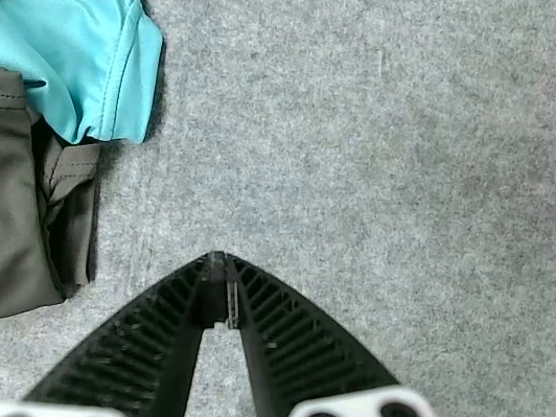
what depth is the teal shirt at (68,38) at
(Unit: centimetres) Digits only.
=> 25.6
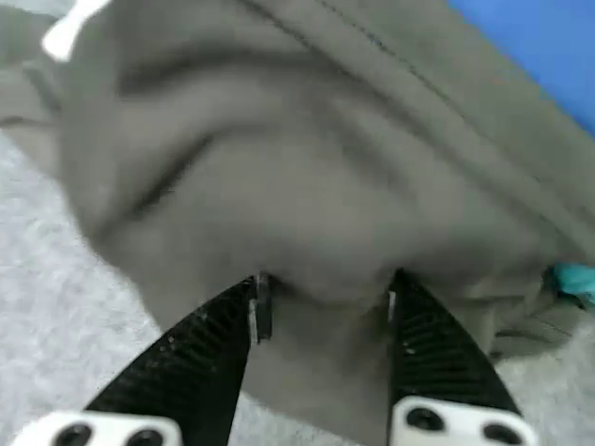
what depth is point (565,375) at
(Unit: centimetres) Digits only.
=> 17.4
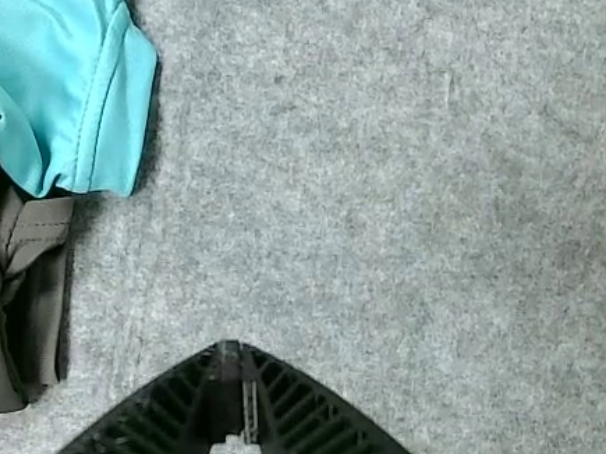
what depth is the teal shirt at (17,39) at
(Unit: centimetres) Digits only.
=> 26.4
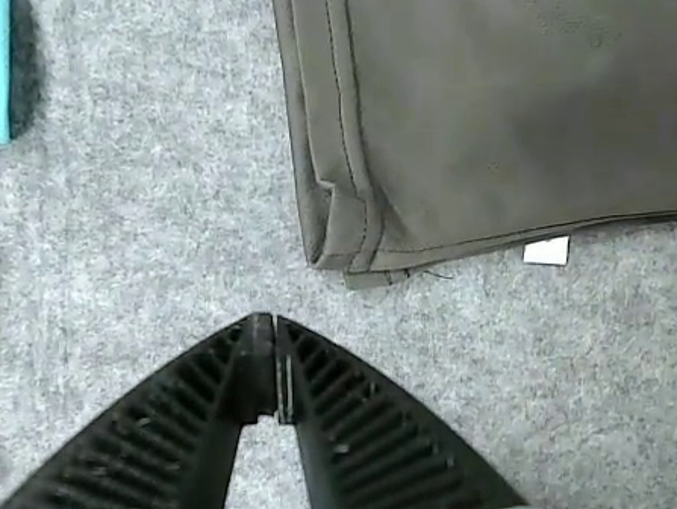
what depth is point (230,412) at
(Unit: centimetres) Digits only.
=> 11.3
